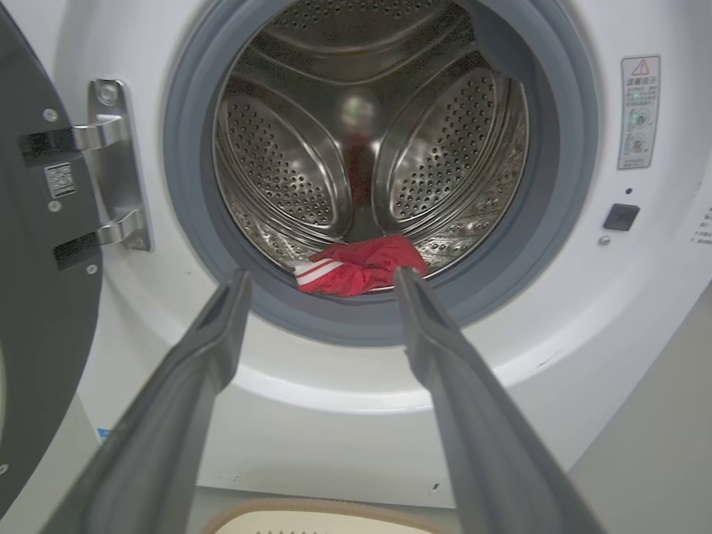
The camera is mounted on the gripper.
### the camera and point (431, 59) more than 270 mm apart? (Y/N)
Y

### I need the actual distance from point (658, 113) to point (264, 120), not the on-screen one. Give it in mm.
518 mm

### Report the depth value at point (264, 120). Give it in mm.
601 mm

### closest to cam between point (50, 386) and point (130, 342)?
point (50, 386)

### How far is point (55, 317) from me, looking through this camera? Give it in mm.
246 mm

